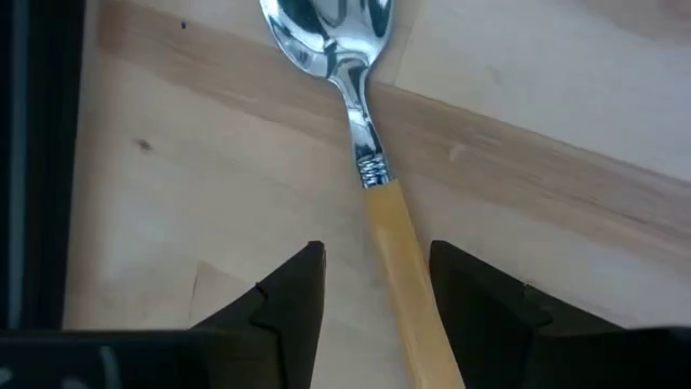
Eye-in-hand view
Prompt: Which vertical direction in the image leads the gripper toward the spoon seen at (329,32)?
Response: Up.

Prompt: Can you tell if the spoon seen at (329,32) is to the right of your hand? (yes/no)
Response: No.

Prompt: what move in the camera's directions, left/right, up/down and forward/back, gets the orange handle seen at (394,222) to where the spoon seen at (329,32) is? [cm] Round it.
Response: 2 centimetres to the left, 7 centimetres up, 1 centimetre back.

